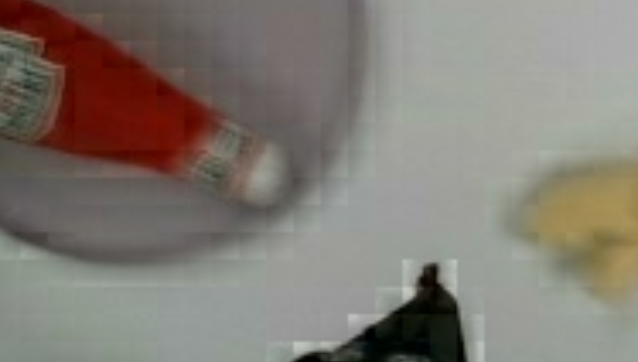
Q: Give me the direct distance from point x=537, y=25 to point x=482, y=350. Use m. Return JSON.
A: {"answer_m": 0.179}
Q: Is a ketchup bottle in the frame? Return JSON.
A: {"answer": true}
